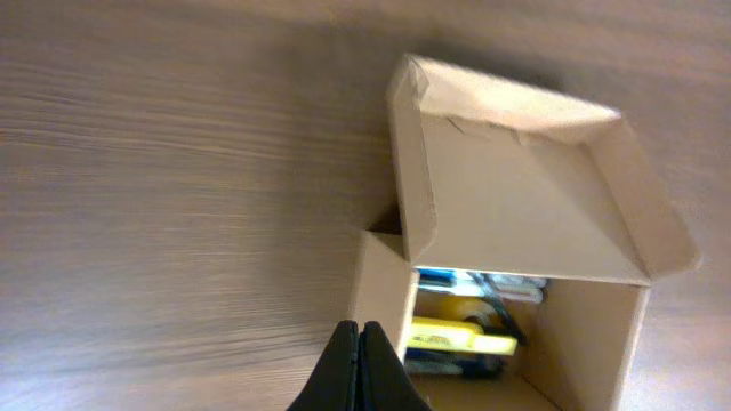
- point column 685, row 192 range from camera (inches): 15.9
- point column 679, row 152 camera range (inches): 15.5
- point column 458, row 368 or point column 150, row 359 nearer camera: point column 150, row 359
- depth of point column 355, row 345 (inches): 3.0
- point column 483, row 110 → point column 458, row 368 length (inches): 9.3
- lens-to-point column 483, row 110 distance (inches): 11.7
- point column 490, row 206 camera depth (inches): 10.3
